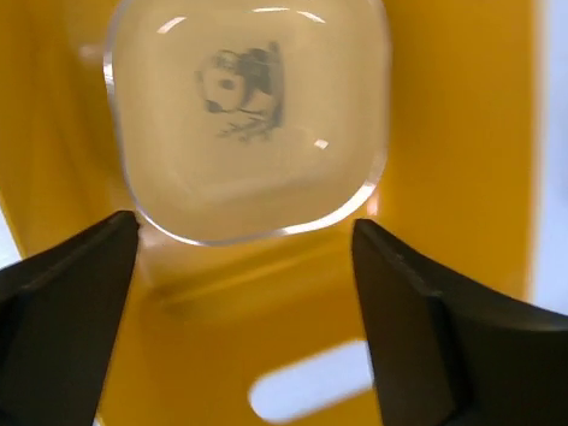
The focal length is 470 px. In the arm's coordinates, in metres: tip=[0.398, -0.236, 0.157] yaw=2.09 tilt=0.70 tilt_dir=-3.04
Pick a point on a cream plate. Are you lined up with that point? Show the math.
Cream plate: at (246, 70)
Where the gripper would land if lowered straight down: (183, 154)
Gap right in the image ≈ 0.035 m
Gap up in the image ≈ 0.043 m
Image right, in the arm's axes = (cos(yaw), sin(yaw)) = (cos(2.09), sin(2.09)) = (-0.496, 0.868)
Image up, in the arm's axes = (-sin(yaw), cos(yaw)) = (-0.868, -0.496)
Move = gap right × image right + gap up × image up = 0.035 × (-0.496, 0.868) + 0.043 × (-0.868, -0.496) = (-0.055, 0.009) m
New position = tip + move = (0.398, -0.236) + (-0.055, 0.009) = (0.343, -0.227) m
Distance to move = √((-0.055)² + 0.009²) = 0.056 m
Lined up (within 0.02 m)? 0.056 ≥ 0.02, so no
